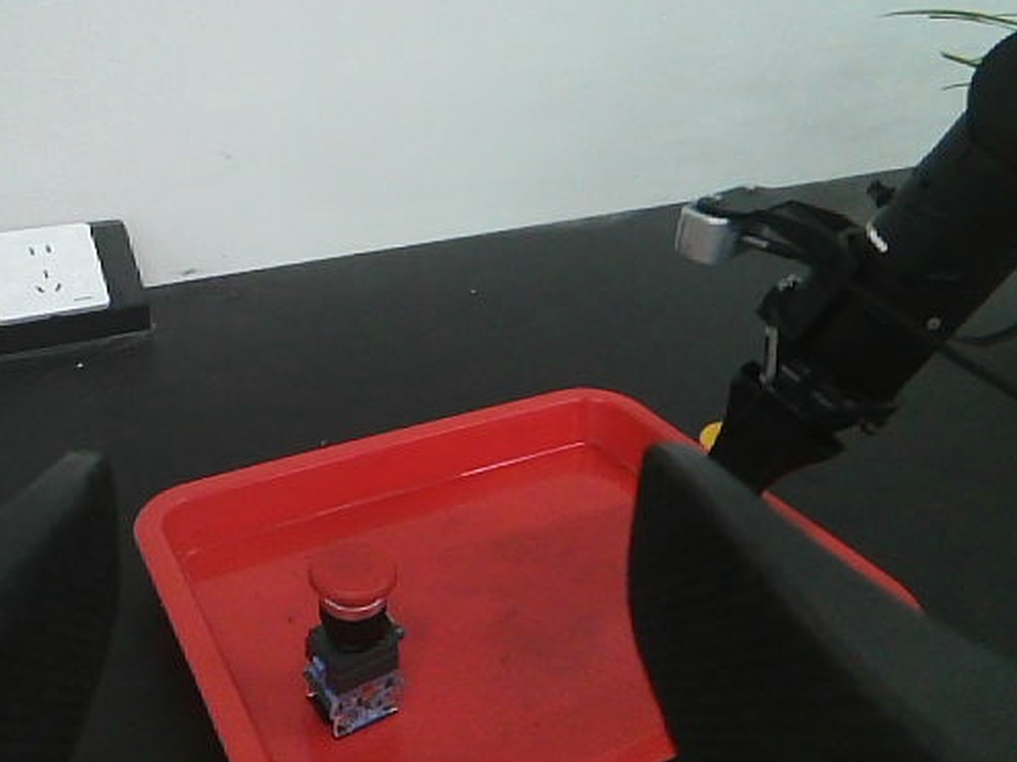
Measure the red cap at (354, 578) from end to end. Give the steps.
Physical size ≈ 3.6 cm
Opposite edges: (319, 595), (392, 561)
Apparent size = √((392 - 319)² + (595 - 561)²) = 81 px
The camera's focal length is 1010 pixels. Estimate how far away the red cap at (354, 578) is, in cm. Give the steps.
Distance from the camera = focal length × physical size / apparent size = 1010 × 3.6 / 81 = 44.9 cm
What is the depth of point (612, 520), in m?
0.600
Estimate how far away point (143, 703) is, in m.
0.464
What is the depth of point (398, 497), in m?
0.614
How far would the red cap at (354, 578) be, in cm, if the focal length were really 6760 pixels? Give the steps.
Distance from the camera = focal length × physical size / apparent size = 6760 × 3.6 / 81 = 300.4 cm
